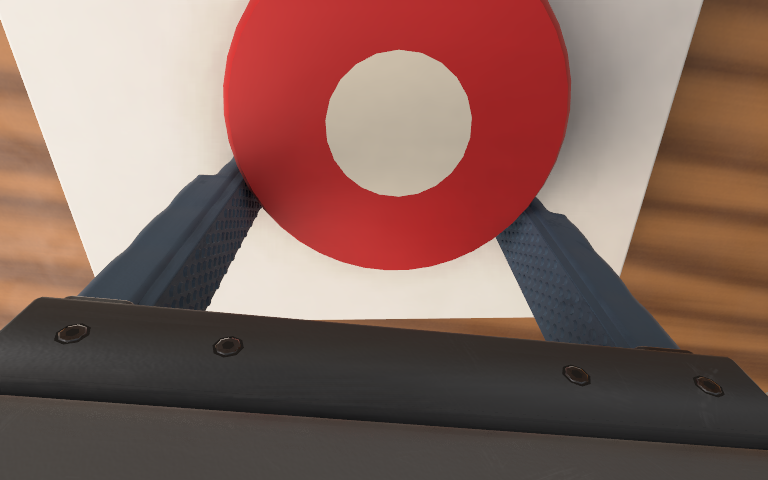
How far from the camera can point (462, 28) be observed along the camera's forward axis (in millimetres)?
131

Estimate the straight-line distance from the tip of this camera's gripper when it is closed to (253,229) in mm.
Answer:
69

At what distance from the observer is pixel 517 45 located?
134 millimetres

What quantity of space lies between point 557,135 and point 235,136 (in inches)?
4.20

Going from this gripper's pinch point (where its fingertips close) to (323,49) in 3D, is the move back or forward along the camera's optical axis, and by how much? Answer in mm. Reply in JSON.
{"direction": "back", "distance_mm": 73}

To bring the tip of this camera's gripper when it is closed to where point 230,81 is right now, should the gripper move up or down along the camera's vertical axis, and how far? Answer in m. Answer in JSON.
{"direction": "up", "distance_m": 0.021}

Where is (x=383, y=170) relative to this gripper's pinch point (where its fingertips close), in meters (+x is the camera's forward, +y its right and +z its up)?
(-0.054, 0.001, -0.004)

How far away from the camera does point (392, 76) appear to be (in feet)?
0.45

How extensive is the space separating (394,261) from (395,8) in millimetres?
86

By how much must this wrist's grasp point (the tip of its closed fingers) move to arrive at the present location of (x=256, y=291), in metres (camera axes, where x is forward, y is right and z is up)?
(0.031, -0.068, -0.056)

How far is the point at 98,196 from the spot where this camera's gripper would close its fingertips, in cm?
13.5

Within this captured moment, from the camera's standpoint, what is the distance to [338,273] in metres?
0.23

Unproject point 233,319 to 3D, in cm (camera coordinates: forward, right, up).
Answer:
(7.7, -2.6, -1.4)

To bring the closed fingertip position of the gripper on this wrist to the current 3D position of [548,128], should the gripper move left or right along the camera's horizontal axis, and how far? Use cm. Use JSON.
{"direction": "right", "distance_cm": 5.5}

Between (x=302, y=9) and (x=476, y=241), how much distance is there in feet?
0.32

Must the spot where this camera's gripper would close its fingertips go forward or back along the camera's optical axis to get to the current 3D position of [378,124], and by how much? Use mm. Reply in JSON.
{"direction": "back", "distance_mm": 62}

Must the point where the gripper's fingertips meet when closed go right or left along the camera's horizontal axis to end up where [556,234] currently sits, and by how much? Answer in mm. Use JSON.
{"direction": "right", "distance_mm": 59}

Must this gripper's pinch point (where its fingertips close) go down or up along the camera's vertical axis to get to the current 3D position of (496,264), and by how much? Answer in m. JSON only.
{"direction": "down", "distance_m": 0.041}

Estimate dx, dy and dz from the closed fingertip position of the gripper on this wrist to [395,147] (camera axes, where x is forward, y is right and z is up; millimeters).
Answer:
(-58, 5, 3)

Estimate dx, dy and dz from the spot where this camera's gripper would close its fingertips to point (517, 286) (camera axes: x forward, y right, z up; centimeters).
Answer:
(3.3, 7.3, -5.3)
